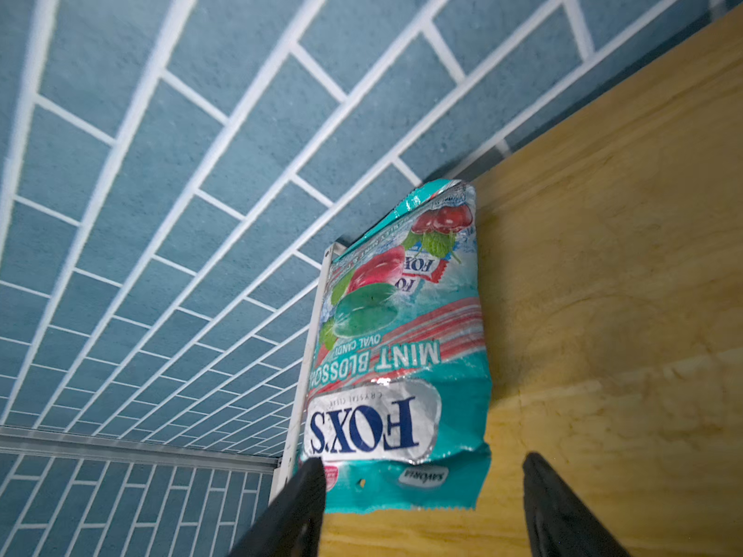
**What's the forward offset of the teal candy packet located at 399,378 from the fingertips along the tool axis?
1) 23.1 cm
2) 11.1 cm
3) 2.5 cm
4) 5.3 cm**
4

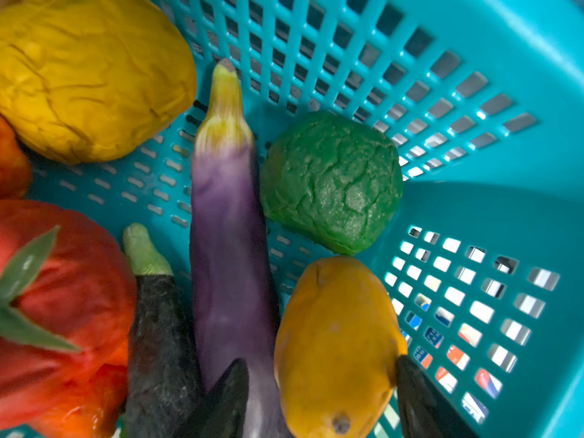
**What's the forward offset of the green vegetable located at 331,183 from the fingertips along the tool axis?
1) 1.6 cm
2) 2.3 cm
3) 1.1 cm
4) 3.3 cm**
4

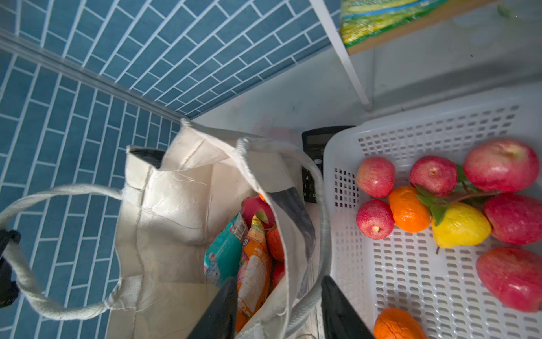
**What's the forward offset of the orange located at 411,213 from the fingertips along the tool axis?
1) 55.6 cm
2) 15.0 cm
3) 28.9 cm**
2

